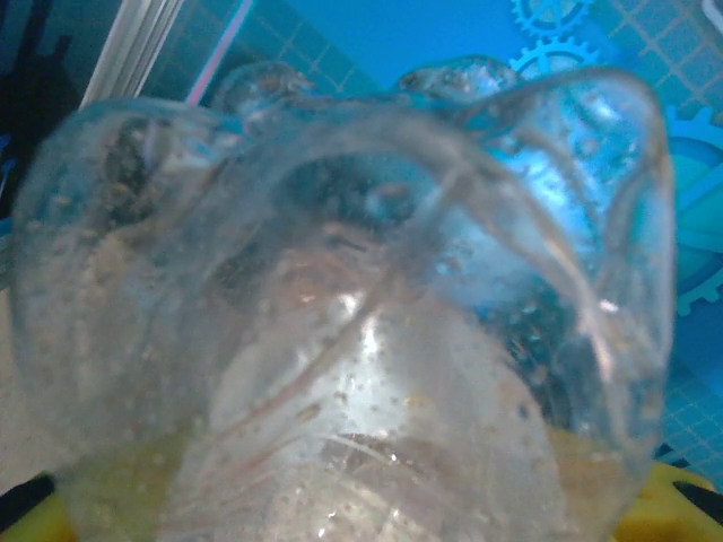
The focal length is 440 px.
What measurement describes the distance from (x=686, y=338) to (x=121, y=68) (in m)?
0.803

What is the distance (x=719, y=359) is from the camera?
606mm

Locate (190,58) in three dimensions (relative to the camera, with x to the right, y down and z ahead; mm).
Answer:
(-202, -251, 516)

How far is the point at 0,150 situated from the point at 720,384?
3.136ft

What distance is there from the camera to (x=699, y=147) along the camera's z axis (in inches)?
19.22

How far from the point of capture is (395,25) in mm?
474

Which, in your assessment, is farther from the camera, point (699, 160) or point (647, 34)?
point (699, 160)

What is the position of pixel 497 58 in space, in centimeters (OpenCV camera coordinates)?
(14.8, -23.1, 47.5)

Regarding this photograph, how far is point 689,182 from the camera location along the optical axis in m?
0.506

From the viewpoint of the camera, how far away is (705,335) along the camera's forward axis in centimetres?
59.2

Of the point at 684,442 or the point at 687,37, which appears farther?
the point at 684,442

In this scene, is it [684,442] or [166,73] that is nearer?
[166,73]

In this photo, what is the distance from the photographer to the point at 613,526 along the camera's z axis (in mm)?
58

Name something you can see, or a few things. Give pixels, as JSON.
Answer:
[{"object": "clear plastic bottle", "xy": [340, 305]}]

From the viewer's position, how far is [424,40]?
1.566 feet

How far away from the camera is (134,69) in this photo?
1.686ft

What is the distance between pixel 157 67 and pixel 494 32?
1.284 feet
